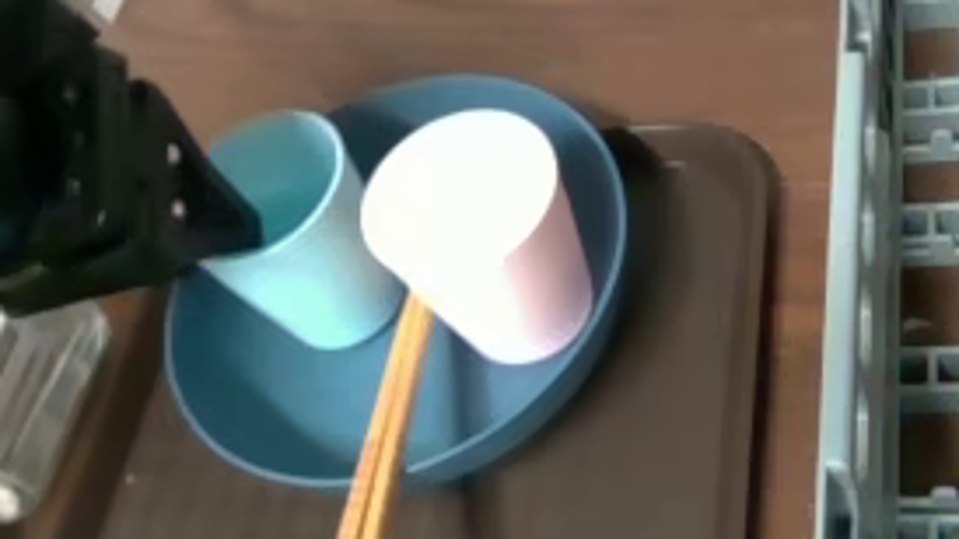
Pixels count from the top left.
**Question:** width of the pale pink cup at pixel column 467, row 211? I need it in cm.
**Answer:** 6.9 cm

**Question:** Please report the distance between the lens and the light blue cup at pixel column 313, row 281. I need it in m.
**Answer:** 0.452 m

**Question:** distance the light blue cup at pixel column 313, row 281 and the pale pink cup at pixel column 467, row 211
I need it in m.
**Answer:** 0.074 m

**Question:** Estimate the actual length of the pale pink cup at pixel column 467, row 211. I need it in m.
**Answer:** 0.097 m

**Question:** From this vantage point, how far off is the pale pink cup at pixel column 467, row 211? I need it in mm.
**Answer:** 427 mm

